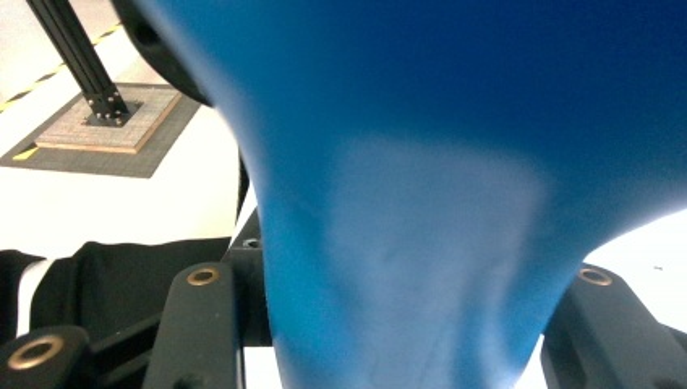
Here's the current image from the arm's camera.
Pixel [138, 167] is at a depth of 127 cm.
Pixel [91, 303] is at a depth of 28 cm.
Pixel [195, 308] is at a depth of 7 cm.
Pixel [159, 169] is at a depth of 126 cm.
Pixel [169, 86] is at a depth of 164 cm.
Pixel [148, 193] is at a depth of 118 cm.
